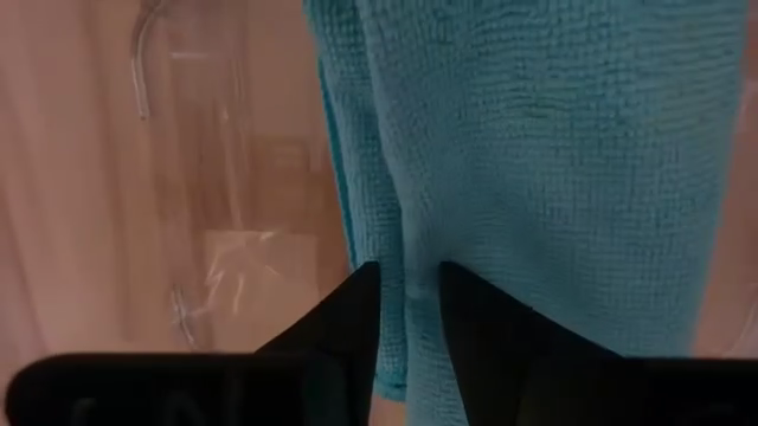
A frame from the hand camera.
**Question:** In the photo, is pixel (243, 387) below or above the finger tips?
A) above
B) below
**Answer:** B

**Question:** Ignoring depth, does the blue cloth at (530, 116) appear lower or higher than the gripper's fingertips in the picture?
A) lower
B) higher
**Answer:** B

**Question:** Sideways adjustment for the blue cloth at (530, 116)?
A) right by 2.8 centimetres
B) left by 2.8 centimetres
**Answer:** A

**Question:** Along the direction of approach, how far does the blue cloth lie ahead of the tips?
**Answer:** 0.6 centimetres

